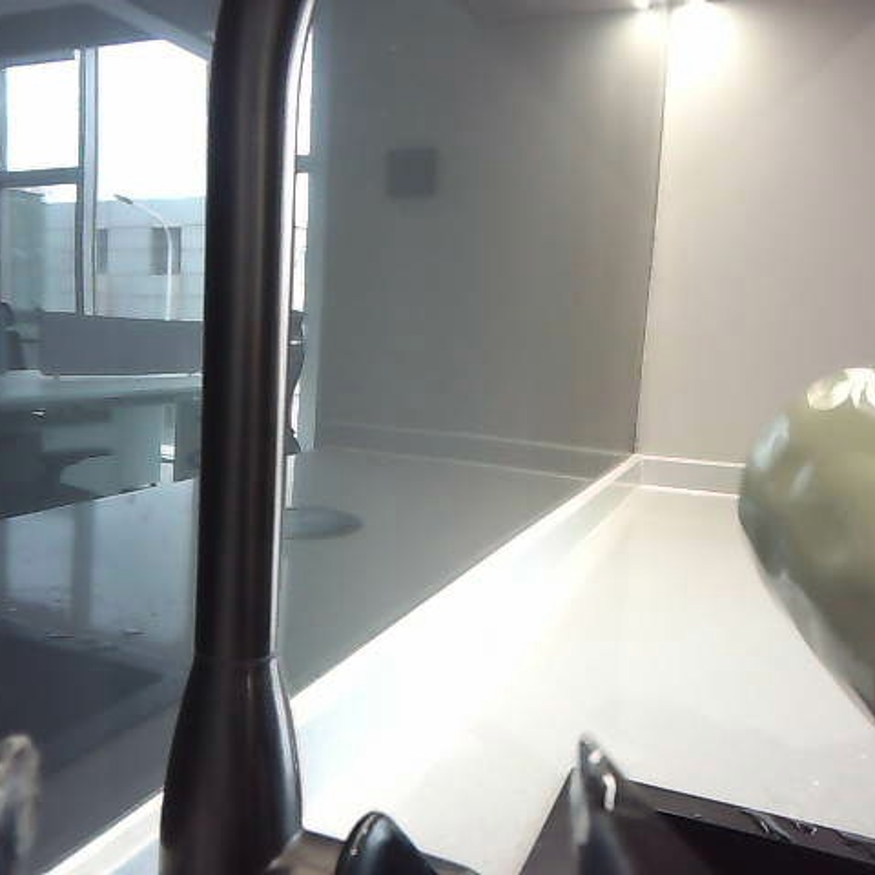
[INFO] sensor-to-faucet near column 248, row 454 distance: 9 inches
[INFO] the faucet near column 248, row 454 horizontal side vs hand: Left
